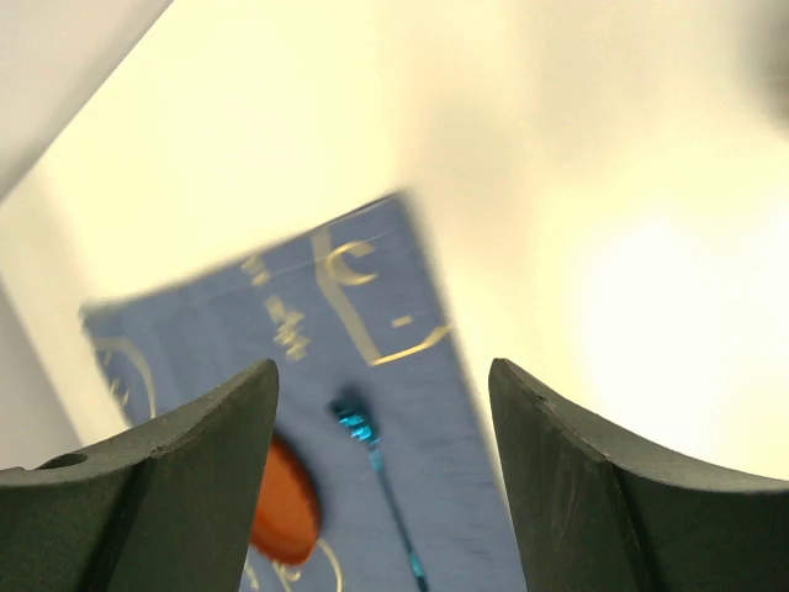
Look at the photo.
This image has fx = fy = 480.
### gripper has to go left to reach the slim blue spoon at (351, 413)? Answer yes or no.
Yes

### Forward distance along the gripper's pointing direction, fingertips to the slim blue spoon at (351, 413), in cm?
It's 10.6 cm.

